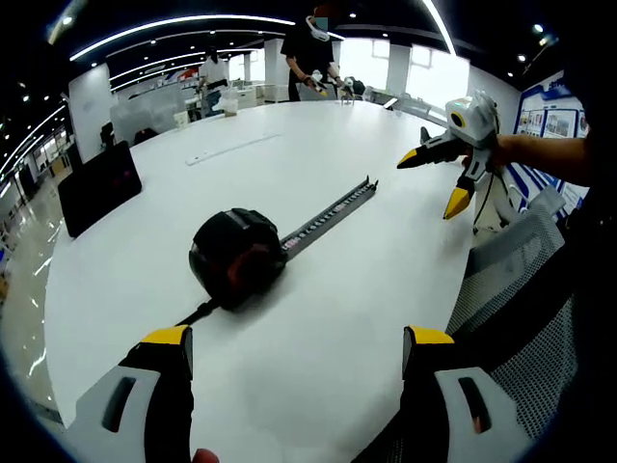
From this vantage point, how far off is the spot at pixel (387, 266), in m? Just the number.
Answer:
0.243
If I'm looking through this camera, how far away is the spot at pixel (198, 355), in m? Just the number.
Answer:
0.157
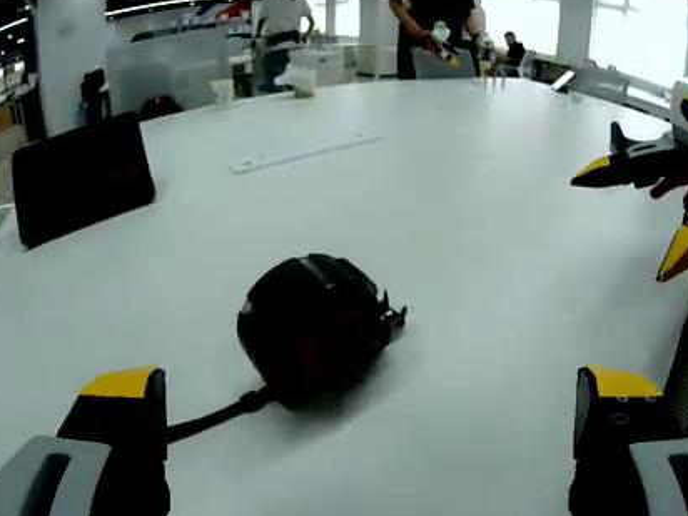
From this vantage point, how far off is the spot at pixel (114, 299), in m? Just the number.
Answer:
0.302
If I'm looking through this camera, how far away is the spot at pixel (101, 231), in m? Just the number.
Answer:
0.403
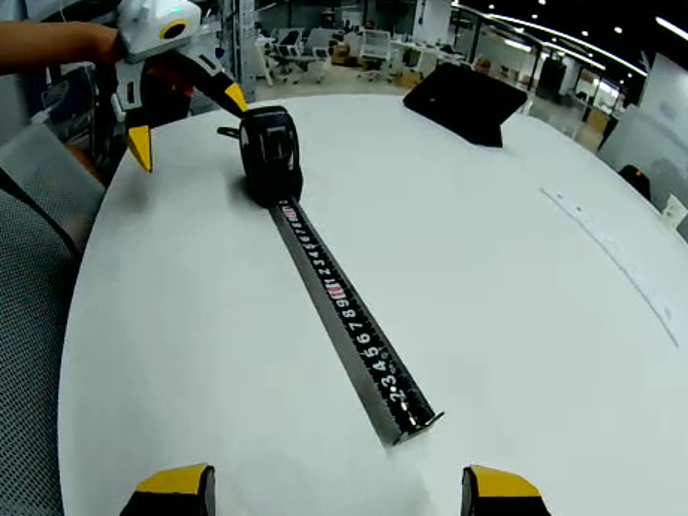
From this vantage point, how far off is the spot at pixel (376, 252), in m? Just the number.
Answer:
0.256
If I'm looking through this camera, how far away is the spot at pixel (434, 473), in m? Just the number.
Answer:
0.135
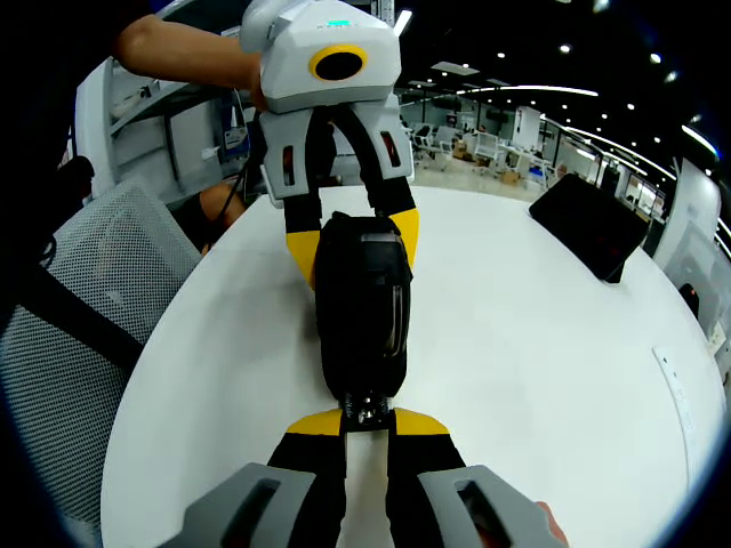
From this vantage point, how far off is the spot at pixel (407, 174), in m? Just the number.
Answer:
0.142
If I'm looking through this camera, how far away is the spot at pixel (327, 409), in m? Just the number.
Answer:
0.135
